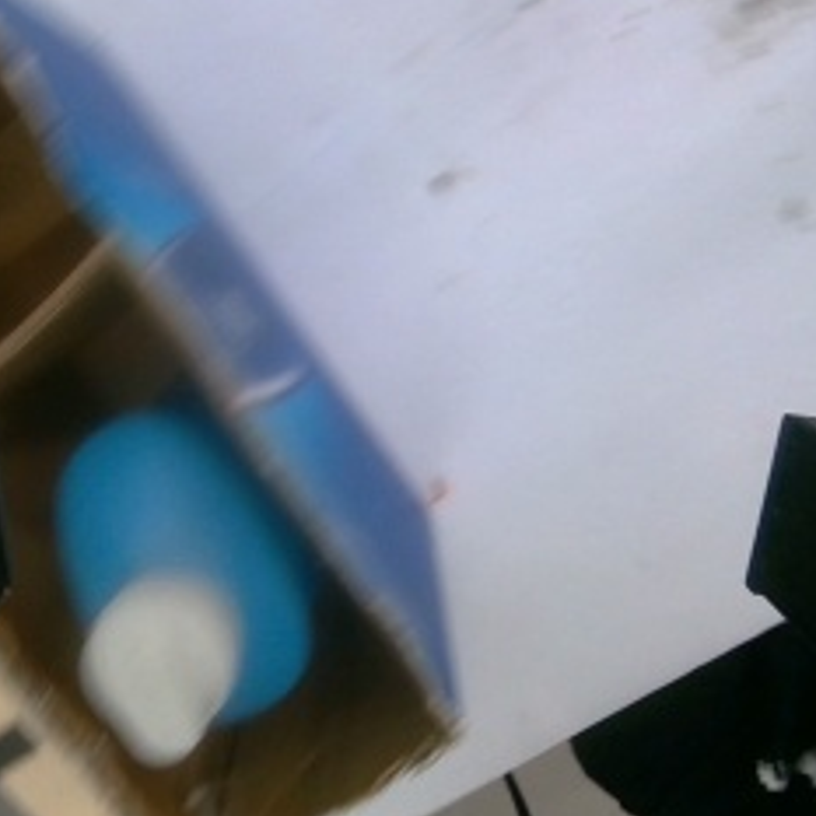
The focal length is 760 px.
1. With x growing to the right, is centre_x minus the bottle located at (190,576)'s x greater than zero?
yes
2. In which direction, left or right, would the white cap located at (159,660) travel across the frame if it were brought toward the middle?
right
